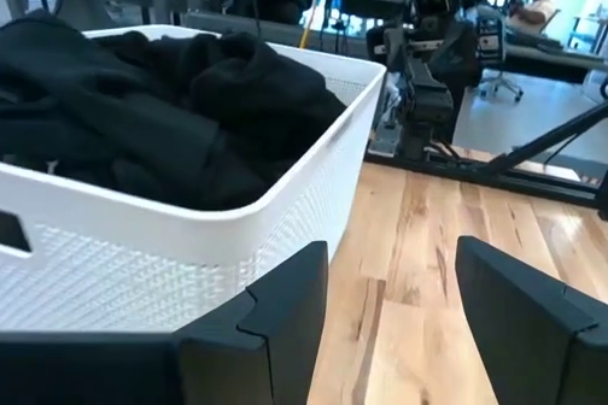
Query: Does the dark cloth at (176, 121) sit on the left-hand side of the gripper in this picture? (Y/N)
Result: Y
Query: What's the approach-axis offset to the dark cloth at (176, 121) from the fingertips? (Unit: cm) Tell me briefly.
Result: 15.6 centimeters in the pointing direction.
